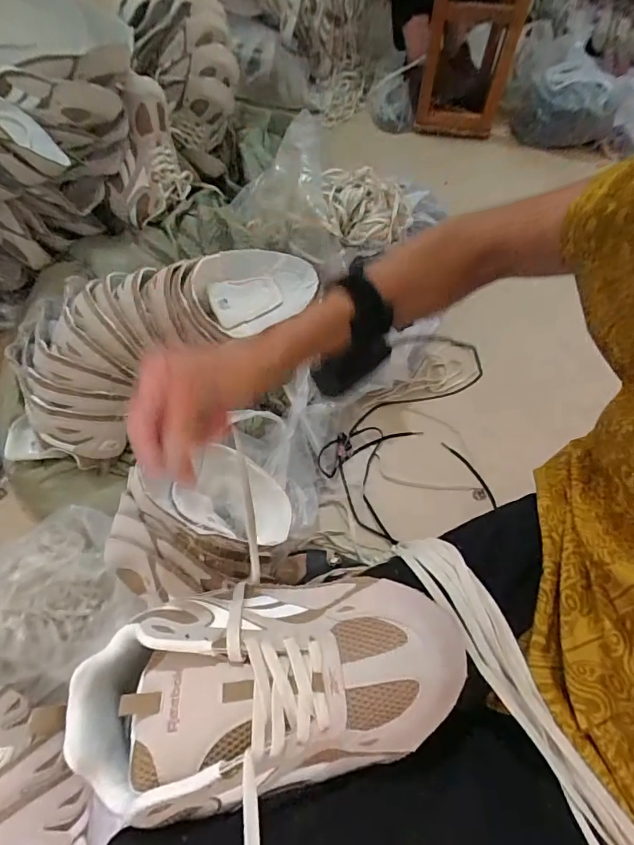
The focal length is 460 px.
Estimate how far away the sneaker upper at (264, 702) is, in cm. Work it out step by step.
Endpoints: (65, 747), (464, 644)
Real size ≈ 27.3 cm
Size in the image = √((464 - 65)² + (747 - 644)²) = 412 px
Distance = focal length × real size / size in the image = 460 × 27.3 / 412 = 30.5 cm
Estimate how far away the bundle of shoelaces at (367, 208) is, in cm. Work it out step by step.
Endpoints: (326, 212), (412, 212)
Real size ≈ 15.9 cm
Size in the image = 412 - 326 = 86 px
Distance = focal length × real size / size in the image = 460 × 15.9 / 86 = 85.0 cm
